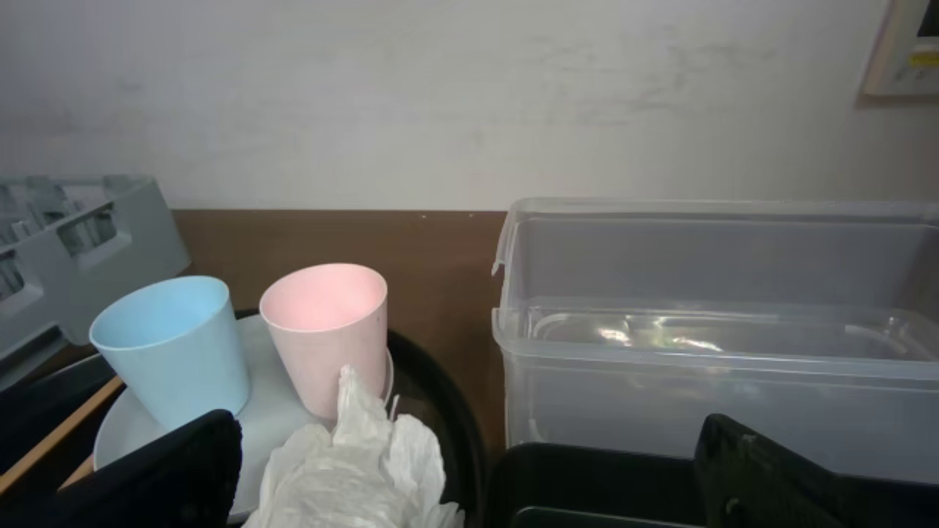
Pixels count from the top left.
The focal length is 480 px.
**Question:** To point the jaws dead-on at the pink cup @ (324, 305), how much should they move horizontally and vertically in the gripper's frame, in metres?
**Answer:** It's 0.099 metres to the left and 0.094 metres down.

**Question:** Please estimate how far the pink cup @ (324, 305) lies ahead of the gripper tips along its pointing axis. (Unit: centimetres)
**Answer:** Something like 21.6 centimetres.

